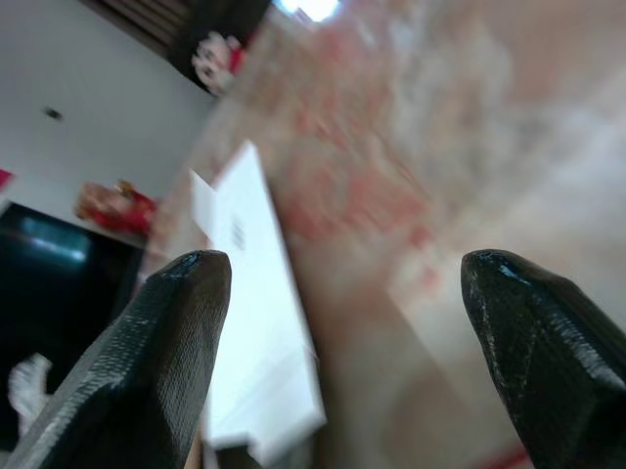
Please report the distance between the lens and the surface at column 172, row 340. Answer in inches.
2.5

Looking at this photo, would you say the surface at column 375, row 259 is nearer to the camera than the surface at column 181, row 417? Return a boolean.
false

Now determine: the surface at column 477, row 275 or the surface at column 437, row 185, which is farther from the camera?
surface at column 437, row 185

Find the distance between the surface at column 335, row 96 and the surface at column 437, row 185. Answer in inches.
6.9

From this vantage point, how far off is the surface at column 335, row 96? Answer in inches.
12.6

